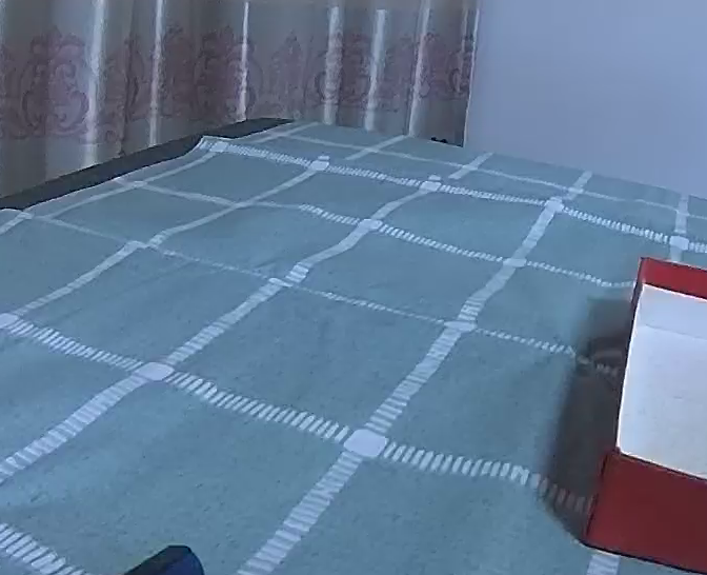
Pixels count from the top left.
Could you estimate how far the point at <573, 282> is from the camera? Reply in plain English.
Estimated at 41.5 centimetres.

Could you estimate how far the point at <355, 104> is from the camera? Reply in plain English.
Estimated at 128.1 centimetres.

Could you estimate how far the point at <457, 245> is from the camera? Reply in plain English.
Estimated at 45.6 centimetres.

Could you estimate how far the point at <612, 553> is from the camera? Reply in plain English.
Estimated at 21.6 centimetres.

